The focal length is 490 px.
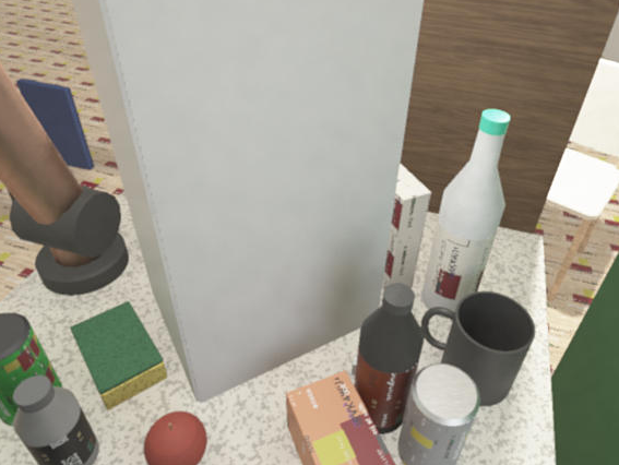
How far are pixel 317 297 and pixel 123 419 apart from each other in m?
0.258

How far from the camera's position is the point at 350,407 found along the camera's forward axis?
0.517 m

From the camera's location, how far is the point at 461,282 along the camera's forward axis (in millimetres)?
643

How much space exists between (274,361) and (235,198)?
0.875 ft

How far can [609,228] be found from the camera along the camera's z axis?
2.318 m

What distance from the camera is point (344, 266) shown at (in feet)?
1.904

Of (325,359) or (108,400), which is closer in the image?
(108,400)

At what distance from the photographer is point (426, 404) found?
461 mm

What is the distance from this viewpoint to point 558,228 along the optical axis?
2316mm

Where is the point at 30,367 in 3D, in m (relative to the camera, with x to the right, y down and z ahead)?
(-0.289, 0.140, 0.539)

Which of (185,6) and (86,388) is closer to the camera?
(185,6)

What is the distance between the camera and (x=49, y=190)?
2.039ft

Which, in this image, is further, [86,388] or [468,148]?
[468,148]

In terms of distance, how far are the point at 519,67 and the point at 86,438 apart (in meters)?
0.789

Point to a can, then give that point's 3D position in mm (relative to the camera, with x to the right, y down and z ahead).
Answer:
[437, 420], at (118, 173, 452)

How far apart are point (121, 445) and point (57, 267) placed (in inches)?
11.18

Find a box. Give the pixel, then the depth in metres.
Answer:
(343, 455), 0.480 metres

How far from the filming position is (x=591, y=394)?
2.659 ft

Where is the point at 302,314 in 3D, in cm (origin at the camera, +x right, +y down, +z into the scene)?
(-0.7, 9.9, 59.6)

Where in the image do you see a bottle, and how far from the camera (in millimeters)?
(467, 221), 579 millimeters
